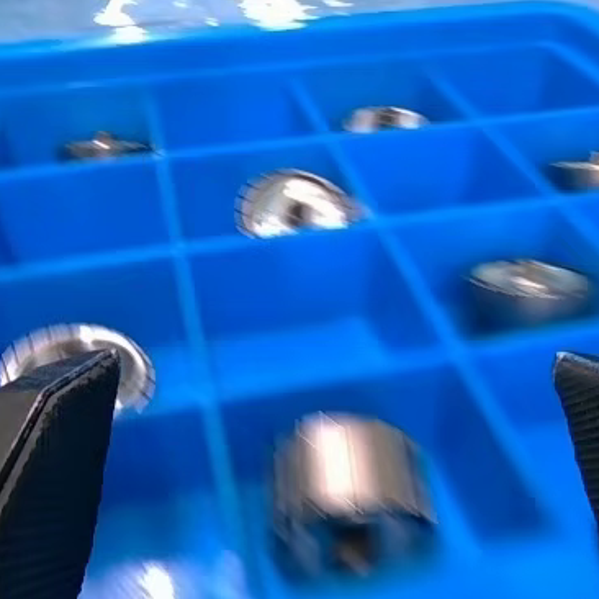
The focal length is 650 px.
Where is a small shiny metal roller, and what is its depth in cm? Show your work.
Location: (290, 200)
Opposite edges: (237, 208), (347, 194)
Size in the image = sqrt((347 - 237)^2 + (208 - 194)^2) = 111 px
True size: about 3.4 cm
Depth = focal length * true size / size in the image = 650 * 3.4 / 111 = 19.9 cm
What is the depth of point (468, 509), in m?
0.140
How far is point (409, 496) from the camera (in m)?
0.126
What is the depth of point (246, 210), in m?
0.190
